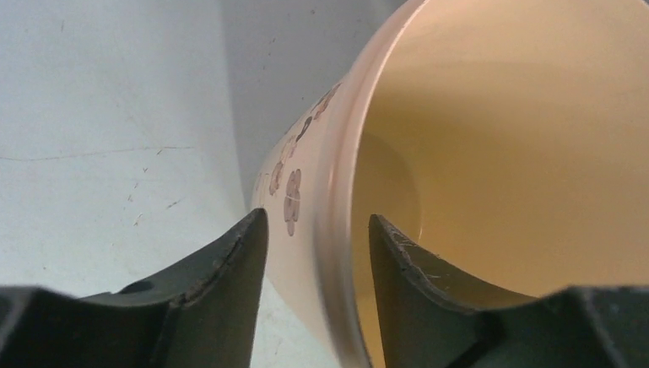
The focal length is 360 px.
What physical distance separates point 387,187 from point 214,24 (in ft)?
0.74

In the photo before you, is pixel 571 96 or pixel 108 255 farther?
pixel 108 255

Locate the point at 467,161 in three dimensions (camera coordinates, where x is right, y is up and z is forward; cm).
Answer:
(12.0, 1.9, 30.5)

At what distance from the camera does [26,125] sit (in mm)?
280

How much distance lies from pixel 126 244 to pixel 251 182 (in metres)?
0.12

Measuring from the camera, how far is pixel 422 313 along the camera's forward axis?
0.07 metres

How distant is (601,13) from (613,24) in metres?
0.01

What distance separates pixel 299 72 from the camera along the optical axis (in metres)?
0.37

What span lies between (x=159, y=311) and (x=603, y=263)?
27.7cm

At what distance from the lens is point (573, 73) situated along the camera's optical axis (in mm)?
226

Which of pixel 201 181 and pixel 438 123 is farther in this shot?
pixel 201 181

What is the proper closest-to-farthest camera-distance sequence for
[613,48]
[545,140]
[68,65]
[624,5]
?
[624,5] → [613,48] → [545,140] → [68,65]

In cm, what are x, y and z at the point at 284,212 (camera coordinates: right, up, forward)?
(-2.1, -1.5, 19.5)

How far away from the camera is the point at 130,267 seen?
30.3 cm

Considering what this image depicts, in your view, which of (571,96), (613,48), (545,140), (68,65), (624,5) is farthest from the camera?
(68,65)

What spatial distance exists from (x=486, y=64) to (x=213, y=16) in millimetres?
251

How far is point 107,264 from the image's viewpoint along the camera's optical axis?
0.974 feet

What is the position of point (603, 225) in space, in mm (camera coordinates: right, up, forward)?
(185, -28, 241)

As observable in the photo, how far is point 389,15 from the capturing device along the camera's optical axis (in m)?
0.42

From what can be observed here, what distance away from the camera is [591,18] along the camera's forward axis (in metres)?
0.19

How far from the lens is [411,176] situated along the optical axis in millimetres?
335

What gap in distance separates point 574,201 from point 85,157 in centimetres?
37.7

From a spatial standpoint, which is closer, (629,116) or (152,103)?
(629,116)
